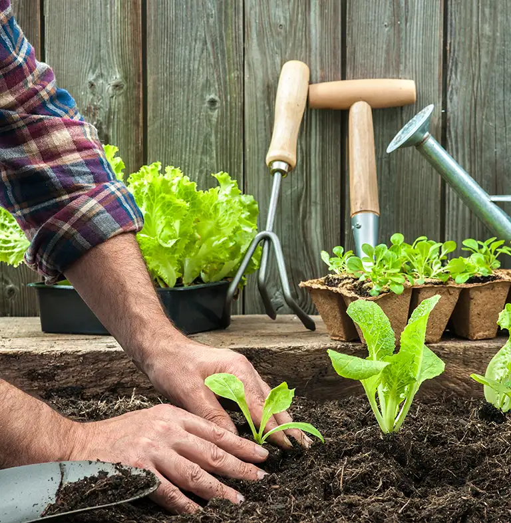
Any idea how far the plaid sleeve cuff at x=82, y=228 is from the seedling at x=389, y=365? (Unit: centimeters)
32.3 cm
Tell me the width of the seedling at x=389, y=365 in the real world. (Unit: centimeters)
10.9 cm
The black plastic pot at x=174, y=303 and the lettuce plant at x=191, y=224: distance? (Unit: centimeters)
9.7 cm
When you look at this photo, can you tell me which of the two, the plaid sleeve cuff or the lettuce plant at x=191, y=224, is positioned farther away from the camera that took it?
the lettuce plant
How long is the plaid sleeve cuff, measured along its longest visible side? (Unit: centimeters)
12.1 cm
